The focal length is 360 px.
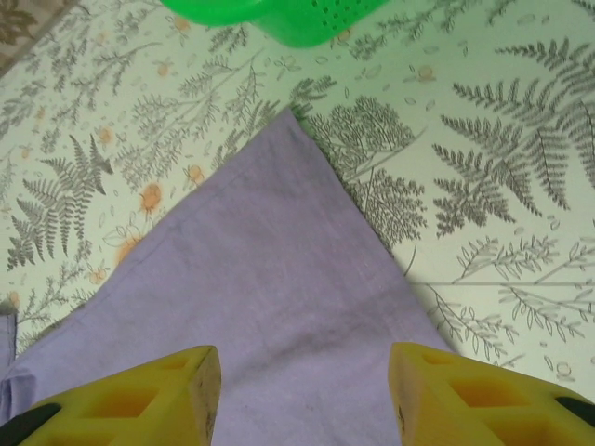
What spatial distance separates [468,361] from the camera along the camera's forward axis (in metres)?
0.08

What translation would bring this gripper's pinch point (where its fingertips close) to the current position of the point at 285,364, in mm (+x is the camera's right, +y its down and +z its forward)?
(-10, 56, 140)

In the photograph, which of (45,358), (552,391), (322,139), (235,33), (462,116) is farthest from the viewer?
(45,358)

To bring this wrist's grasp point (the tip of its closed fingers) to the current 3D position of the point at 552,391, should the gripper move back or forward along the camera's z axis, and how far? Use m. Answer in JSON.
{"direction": "back", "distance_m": 0.028}

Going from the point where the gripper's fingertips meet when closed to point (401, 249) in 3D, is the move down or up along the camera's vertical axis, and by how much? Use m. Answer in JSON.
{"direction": "up", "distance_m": 0.020}

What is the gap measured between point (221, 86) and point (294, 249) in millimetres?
138

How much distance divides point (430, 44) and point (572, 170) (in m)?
0.11

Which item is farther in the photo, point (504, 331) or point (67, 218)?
point (67, 218)

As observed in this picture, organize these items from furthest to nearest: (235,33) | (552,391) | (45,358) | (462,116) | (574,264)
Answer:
1. (45,358)
2. (235,33)
3. (462,116)
4. (574,264)
5. (552,391)

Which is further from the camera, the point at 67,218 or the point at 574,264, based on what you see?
the point at 67,218

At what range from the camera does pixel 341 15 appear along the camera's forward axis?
21.3 cm

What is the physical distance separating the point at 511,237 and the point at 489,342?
5.8cm

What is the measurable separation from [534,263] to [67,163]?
375mm

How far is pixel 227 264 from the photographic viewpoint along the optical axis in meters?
0.26

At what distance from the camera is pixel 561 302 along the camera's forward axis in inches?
7.21

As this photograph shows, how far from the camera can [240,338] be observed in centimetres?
24.8

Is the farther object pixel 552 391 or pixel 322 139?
pixel 322 139

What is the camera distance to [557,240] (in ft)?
0.61

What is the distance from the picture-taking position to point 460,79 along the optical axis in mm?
212

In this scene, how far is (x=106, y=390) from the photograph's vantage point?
0.227 ft

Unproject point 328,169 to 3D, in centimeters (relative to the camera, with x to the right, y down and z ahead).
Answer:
(1.8, -3.4, 23.5)

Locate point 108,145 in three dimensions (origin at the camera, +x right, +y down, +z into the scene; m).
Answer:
(-0.167, -0.067, 0.314)

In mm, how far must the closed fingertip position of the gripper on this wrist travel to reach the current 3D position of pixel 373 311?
132

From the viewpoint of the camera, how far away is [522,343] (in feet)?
0.61

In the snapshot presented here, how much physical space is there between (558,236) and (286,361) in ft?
0.56

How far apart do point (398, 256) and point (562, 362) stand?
0.10 meters

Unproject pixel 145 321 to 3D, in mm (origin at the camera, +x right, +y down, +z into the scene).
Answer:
(-119, 77, 278)
